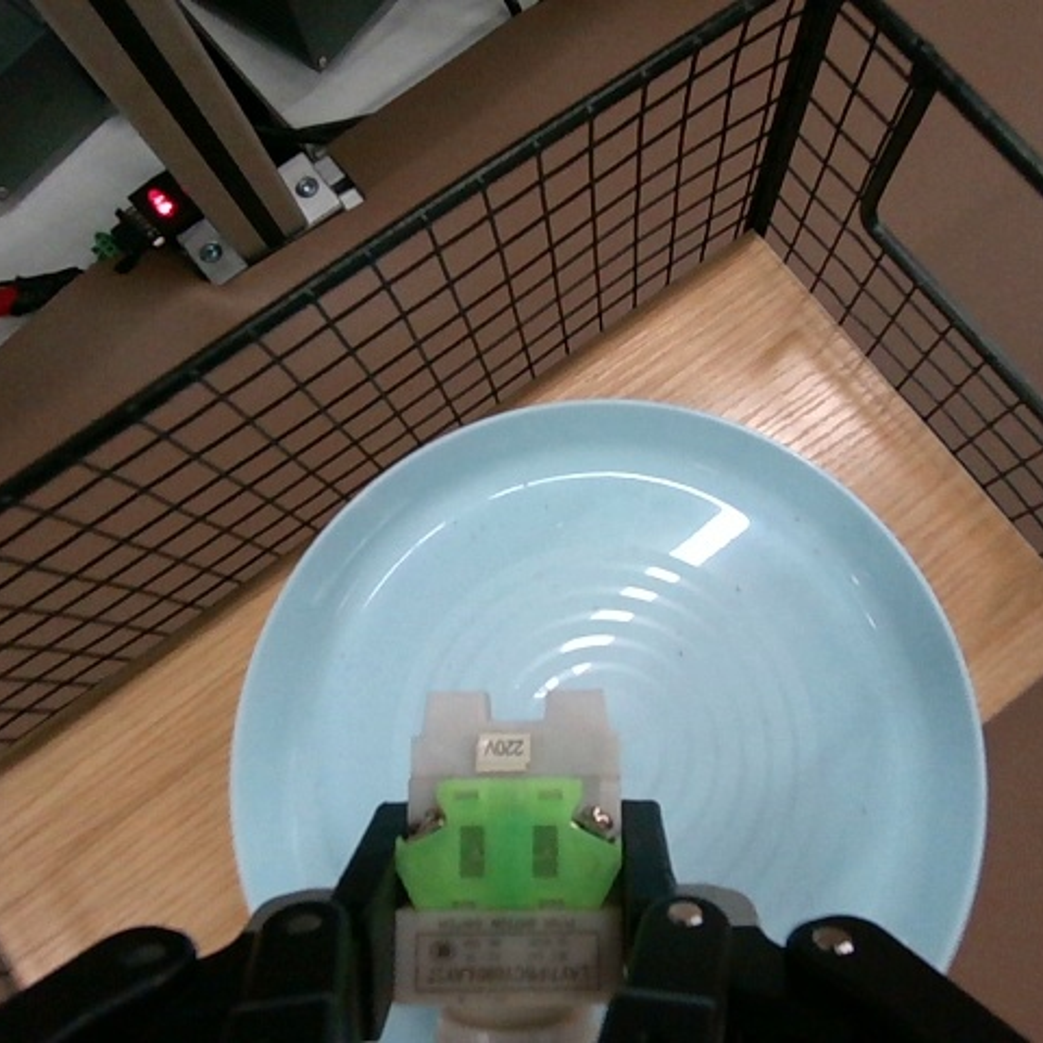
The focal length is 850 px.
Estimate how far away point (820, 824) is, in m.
0.22
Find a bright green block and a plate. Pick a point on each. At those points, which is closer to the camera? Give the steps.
Bright green block: at (509, 848), depth ≈ 13.4 cm
Plate: at (644, 553), depth ≈ 23.6 cm
Comparison: 13.4 < 23.6
Closer: bright green block
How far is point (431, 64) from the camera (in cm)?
47.0
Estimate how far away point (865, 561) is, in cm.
22.2
